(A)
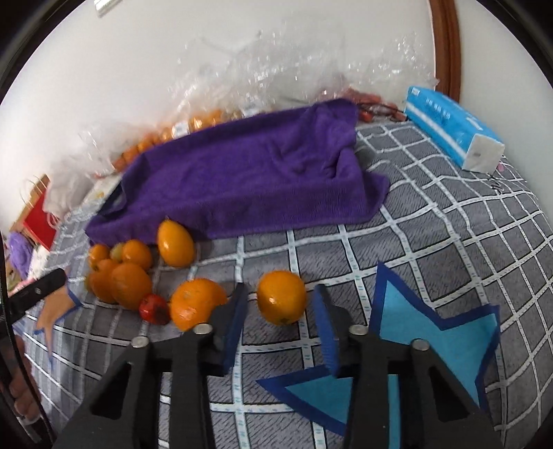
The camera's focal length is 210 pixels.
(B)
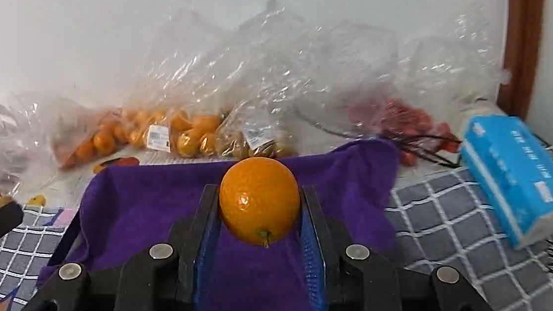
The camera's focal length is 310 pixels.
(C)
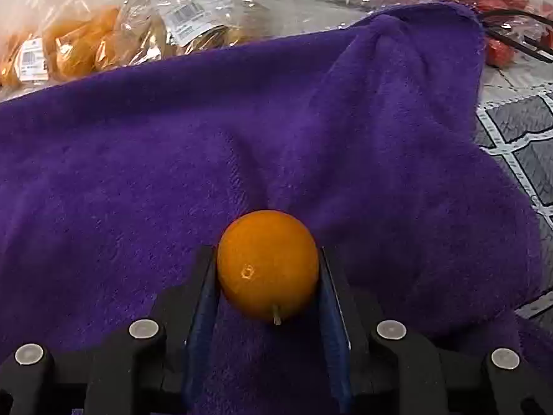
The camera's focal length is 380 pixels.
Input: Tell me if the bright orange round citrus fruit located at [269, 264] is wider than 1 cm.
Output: Yes.
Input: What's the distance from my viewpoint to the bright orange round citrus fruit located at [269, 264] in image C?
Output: Roughly 9.9 cm.
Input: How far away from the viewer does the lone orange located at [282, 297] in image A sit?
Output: Roughly 11.2 cm from the viewpoint.
